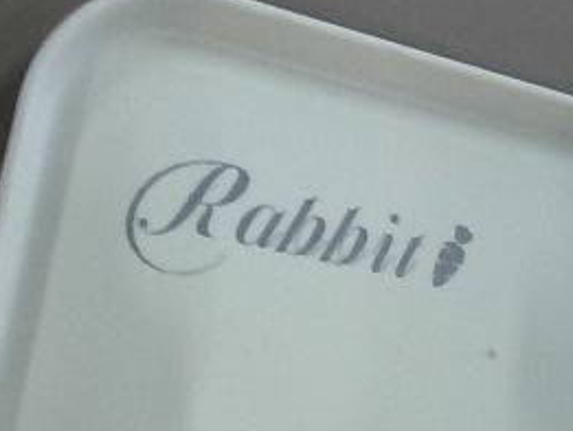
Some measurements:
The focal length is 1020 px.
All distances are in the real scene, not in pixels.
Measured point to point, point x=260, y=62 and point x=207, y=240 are 0.044 m apart.
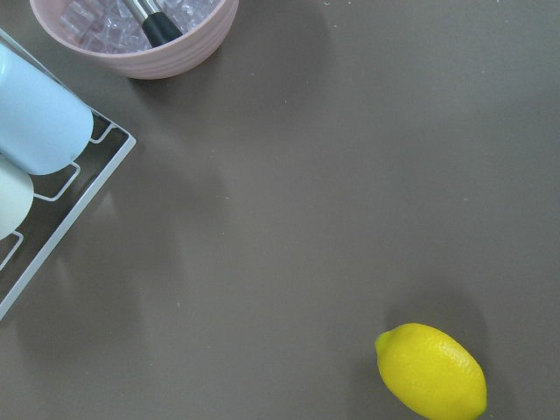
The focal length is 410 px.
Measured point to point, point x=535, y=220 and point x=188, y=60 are 0.356 m apart.
